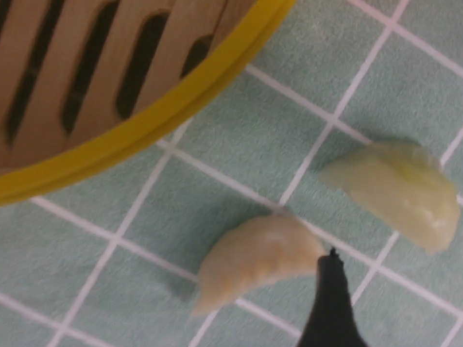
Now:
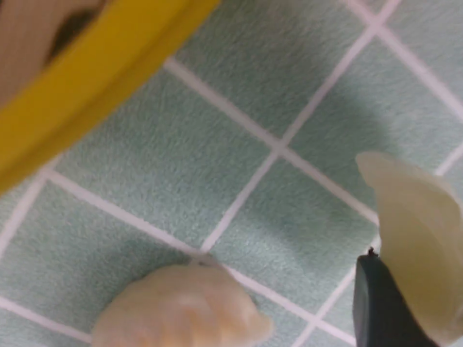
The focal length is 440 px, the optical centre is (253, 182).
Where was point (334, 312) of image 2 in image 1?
[392, 258]
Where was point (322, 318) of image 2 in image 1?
[382, 263]
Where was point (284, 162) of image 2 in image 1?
[337, 131]
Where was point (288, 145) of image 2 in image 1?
[339, 117]
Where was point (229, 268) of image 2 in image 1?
[301, 219]
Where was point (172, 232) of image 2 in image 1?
[257, 190]
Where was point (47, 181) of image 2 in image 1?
[172, 155]
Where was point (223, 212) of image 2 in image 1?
[294, 172]
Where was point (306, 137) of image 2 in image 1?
[352, 111]
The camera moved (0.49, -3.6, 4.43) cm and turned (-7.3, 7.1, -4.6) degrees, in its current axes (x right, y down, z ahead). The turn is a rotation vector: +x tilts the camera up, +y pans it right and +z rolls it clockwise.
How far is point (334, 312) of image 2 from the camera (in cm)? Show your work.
In image 1: (392, 258)
Lens distortion: small
With the camera's turn undone = (392, 258) rotated by (7.3, -7.1, 4.6) degrees = (328, 208)
Disparity in y = 208 − 312 = -104 px
Pixels from centre = 208 − 182 = 26 px
Depth = (focal length × move down − pixels from centre × move ahead) / disparity = (440 × (-3.6) − 26 × 4.43) / (-104) = (-1584 − 115.18) / (-104) = -1699.18 / (-104) = 16.3 cm
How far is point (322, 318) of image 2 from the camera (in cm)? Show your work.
In image 1: (382, 263)
Lens distortion: small
With the camera's turn undone = (382, 263) rotated by (7.3, -7.1, 4.6) degrees = (319, 212)
Disparity in y = 212 − 318 = -106 px
Pixels from centre = 212 − 182 = 30 px
Depth = (focal length × move down − pixels from centre × move ahead) / disparity = (440 × (-3.6) − 30 × 4.43) / (-106) = (-1584 − 132.9) / (-106) = -1716.9 / (-106) = 16.2 cm
